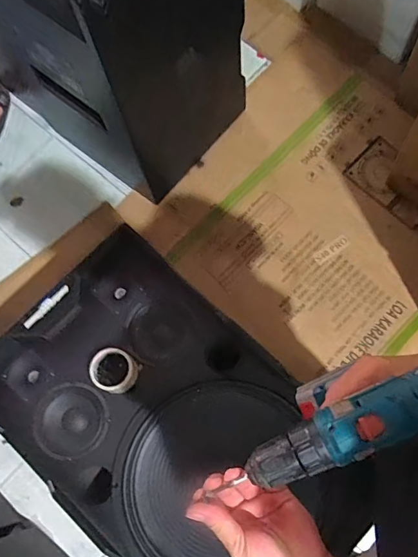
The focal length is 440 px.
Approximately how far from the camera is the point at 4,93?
1.873m

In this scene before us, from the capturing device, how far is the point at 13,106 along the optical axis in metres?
1.851

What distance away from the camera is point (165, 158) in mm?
1559

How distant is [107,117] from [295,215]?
2.273 feet

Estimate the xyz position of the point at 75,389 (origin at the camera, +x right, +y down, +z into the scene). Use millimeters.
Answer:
(-292, 246, 944)

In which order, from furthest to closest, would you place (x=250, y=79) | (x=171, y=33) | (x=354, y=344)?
(x=250, y=79), (x=354, y=344), (x=171, y=33)

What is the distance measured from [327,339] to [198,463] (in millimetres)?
731

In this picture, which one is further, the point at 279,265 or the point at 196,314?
the point at 279,265

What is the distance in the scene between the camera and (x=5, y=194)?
1743 millimetres

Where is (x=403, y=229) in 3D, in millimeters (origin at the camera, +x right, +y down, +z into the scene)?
(690, -165, 1558)

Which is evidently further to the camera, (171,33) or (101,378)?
(171,33)

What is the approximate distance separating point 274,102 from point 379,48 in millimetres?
440

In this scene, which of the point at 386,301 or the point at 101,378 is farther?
the point at 386,301

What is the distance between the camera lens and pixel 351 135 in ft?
5.532

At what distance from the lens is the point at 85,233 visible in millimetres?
1555

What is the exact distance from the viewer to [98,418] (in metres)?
0.917

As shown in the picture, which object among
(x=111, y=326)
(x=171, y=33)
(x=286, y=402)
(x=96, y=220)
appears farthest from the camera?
(x=96, y=220)

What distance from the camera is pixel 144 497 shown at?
837mm

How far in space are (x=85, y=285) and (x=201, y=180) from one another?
32.10 inches

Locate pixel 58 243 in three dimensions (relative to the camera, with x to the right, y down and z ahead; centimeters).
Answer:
(-49.7, -10.3, 153.0)

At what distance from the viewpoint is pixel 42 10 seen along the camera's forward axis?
1106 millimetres

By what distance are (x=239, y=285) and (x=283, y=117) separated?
31.14 inches

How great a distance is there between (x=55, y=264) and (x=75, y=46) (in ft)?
2.144
